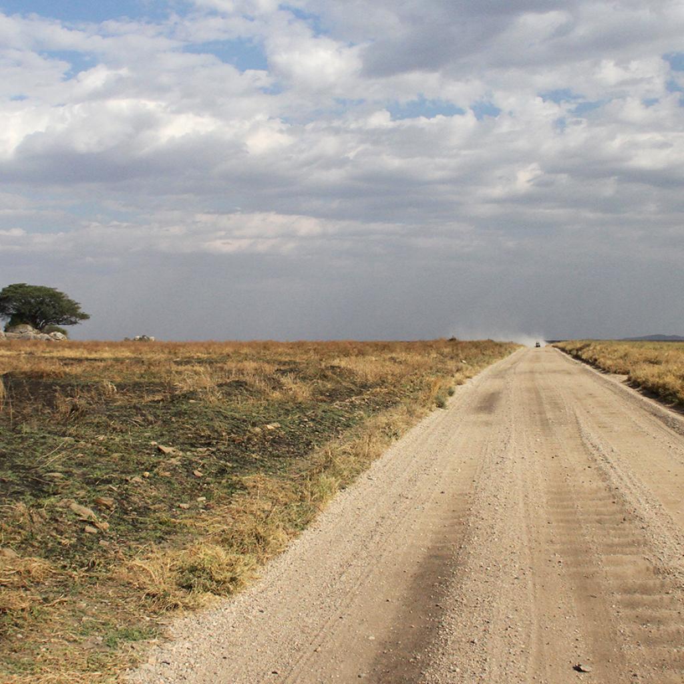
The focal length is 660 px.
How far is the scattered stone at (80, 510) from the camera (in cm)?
720.3
